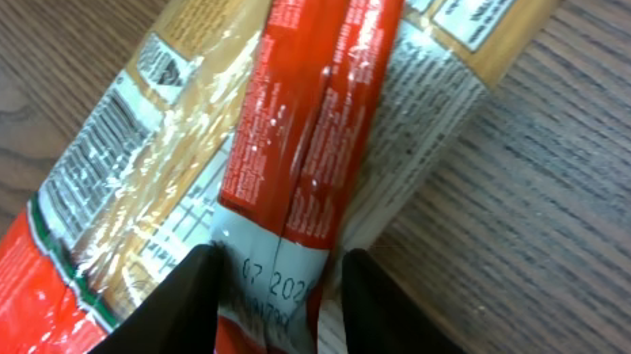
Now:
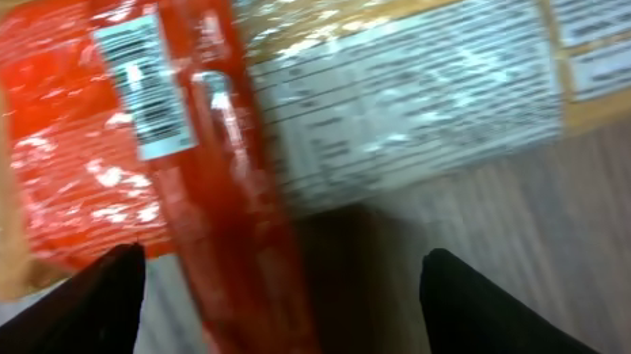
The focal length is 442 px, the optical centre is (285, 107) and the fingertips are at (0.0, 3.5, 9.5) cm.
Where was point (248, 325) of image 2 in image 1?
out of view
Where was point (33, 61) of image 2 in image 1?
out of view
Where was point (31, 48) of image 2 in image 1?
out of view
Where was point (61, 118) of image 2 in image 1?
out of view
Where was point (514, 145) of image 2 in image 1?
[451, 127]
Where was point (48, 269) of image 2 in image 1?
out of view
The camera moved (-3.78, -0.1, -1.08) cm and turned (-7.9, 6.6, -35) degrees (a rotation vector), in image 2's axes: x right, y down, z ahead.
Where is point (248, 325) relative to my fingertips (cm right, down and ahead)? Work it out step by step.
Same point in image 1: out of view, so can't triangulate
Estimated depth ≈ 10.6 cm
Right of the camera = (x − centre x) × depth / focal length = (248 − 285) × 10.6 / 442 = -0.9 cm
Down from the camera = (y − centre y) × depth / focal length = (325 − 107) × 10.6 / 442 = 5.2 cm
From the fingertips = (right, down, depth) − fingertips = (-0.9, 5.2, 10.6) − (0.0, 3.5, 9.5) = (-0.9, 1.7, 1.1) cm
Between the fingers? no
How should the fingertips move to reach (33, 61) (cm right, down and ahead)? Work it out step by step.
Same point in image 1: out of view, so can't triangulate
Estimated depth ≈ 11.9 cm
Right of the camera = (x − centre x) × depth / focal length = (33 − 285) × 11.9 / 442 = -6.8 cm
Down from the camera = (y − centre y) × depth / focal length = (61 − 107) × 11.9 / 442 = -1.2 cm
From the fingertips = (right, down, depth) − fingertips = (-6.8, -1.2, 11.9) − (0.0, 3.5, 9.5) = (-6.8, -4.7, 2.4) cm
Between the fingers? no
